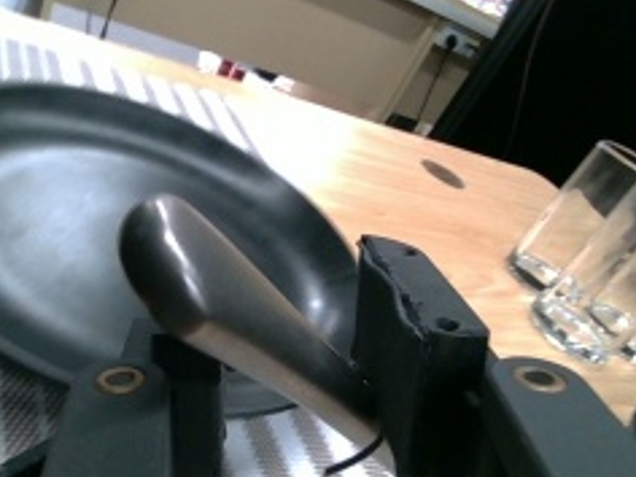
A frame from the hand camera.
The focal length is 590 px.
Measured from the camera, point <400, 408> is 0.085m away.
Measured from the camera, point <71, 189> is 0.264m away.
Measured from the camera, point <394, 351> is 0.087m away.
Measured from the camera, point <378, 22> is 1.876m away.
Measured from the camera, point <71, 203> is 0.257m away.
Measured from the camera, point <540, 28> is 1.545m away.
The z-distance from the camera to point <254, 163> is 0.332m.
